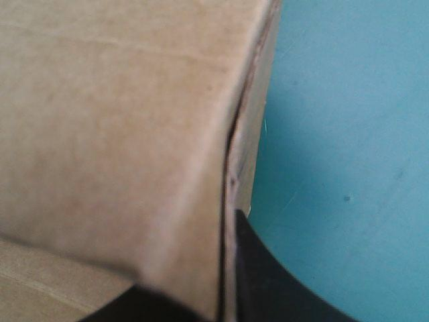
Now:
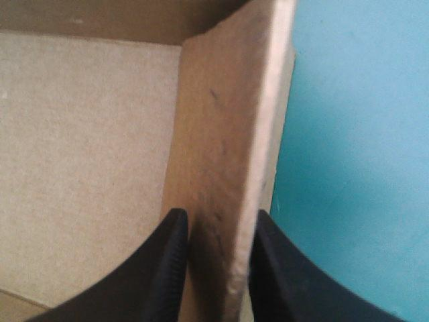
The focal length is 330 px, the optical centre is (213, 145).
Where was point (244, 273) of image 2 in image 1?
moved
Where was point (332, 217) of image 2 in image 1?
[308, 133]
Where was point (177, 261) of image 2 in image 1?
on the gripper
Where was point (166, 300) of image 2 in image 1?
on the gripper
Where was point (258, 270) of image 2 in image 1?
on the gripper
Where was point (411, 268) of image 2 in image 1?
[364, 167]
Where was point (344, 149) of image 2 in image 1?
[317, 83]
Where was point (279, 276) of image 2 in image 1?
on the gripper
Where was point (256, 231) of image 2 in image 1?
on the gripper
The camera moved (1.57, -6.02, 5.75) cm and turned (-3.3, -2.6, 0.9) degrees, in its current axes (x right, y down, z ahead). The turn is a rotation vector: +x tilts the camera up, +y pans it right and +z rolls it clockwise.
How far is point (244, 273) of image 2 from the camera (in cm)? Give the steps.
Match in image 1: it moved, so can't triangulate
Depth ≈ 8.8 cm
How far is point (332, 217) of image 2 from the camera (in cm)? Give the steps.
Match in image 1: (308, 133)
Lens distortion: small
With the camera's turn undone = (308, 133) rotated by (3.3, 2.6, -0.9) degrees = (324, 112)
Parallax in y = 112 - 217 = -105 px
Pixels from centre = 112 - 145 = -33 px
Depth = (focal length · move down - pixels from centre · move ahead) / parallax = (330 · (-6.02) - (-33) · 5.75) / (-105) = (-1986.6 - (-189.75)) / (-105) = -1796.85 / (-105) = 17.1 cm
